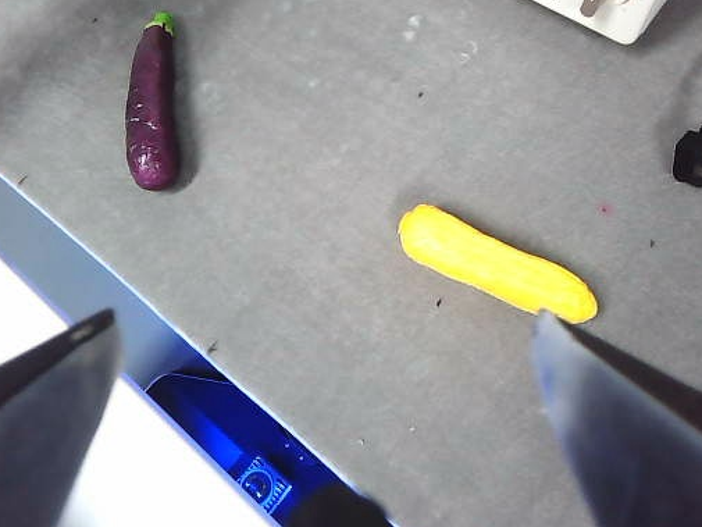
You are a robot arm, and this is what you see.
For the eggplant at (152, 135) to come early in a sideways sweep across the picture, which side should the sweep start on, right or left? Left
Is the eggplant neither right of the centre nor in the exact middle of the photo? Yes
